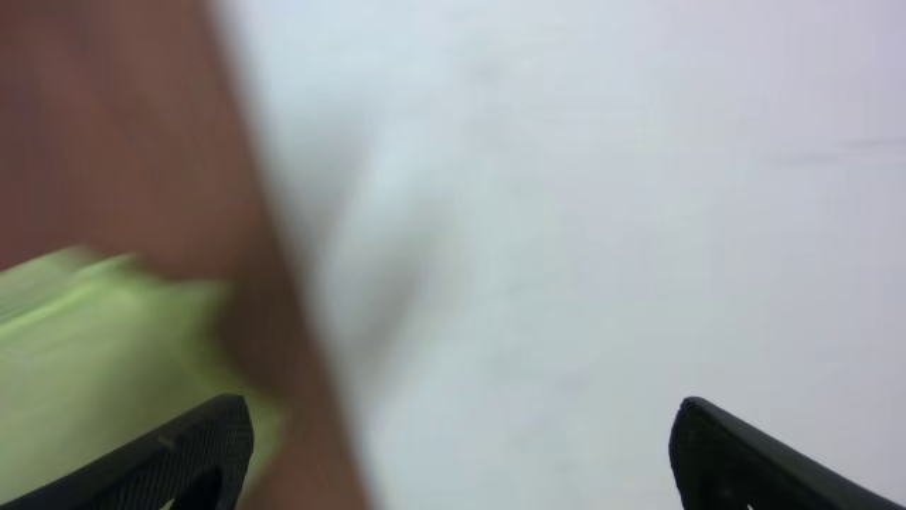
| the lime-green cloth at (111, 360) lateral position vs fingertips | 6.7 inches left. |
| the lime-green cloth at (111, 360) distance along gripper axis | 4.2 inches. |
